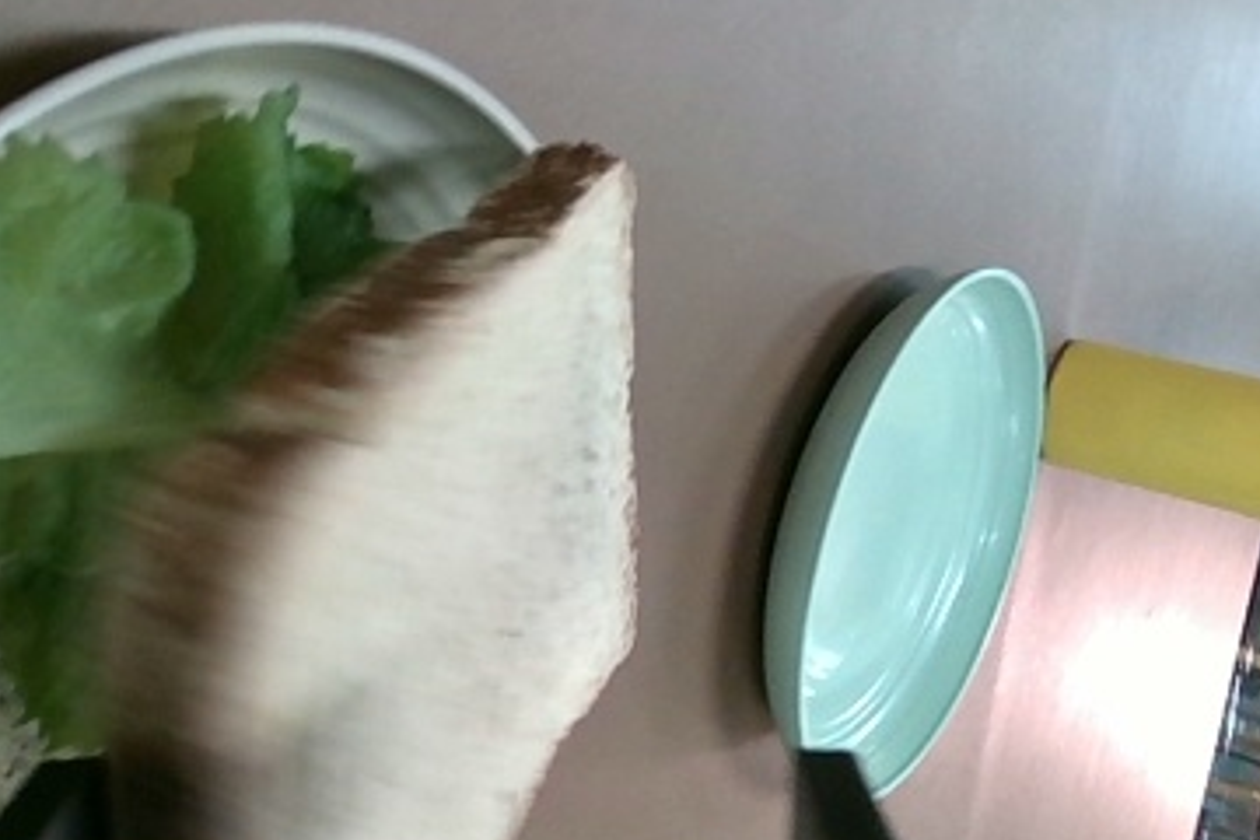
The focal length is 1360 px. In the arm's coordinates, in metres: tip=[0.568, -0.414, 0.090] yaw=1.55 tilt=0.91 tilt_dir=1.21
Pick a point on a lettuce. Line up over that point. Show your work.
Lettuce: at (12, 323)
Where the gripper would land: (428, 779)
Gap right in the picture ≈ -0.017 m
Gap up in the picture ≈ 0.054 m
Picture right, in the arm's axes = (cos(yaw), sin(yaw)) = (cos(1.55), sin(1.55)) = (0.021, 1.000)
Picture up, in the arm's axes = (-sin(yaw), cos(yaw)) = (-1.000, 0.021)
Move = gap right · picture right + gap up · picture up = -0.017 · (0.021, 1.000) + 0.054 · (-1.000, 0.021) = (-0.054, -0.016) m
Target = tip + move = (0.568, -0.414) + (-0.054, -0.016) = (0.514, -0.430) m
Length of the move = √((-0.054)² + (-0.016)²) = 0.056 m
Already lined up (within 0.02 m)? 0.056 ≥ 0.02, so no
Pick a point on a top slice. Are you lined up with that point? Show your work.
Top slice: at (393, 603)
Where the gripper would land: (428, 779)
Gap right in the picture ≈ -0.002 m
Gap up in the picture ≈ 0.025 m
Picture right, in the arm's axes = (cos(yaw), sin(yaw)) = (cos(1.55), sin(1.55)) = (0.021, 1.000)
Picture up, in the arm's axes = (-sin(yaw), cos(yaw)) = (-1.000, 0.021)
Move = gap right · picture right + gap up · picture up = -0.002 · (0.021, 1.000) + 0.025 · (-1.000, 0.021) = (-0.025, -0.001) m
Target = tip + move = (0.568, -0.414) + (-0.025, -0.001) = (0.543, -0.415) m
Length of the move = √((-0.025)² + (-0.001)²) = 0.025 m
Lined up (within 0.02 m)? 0.025 ≥ 0.02, so no
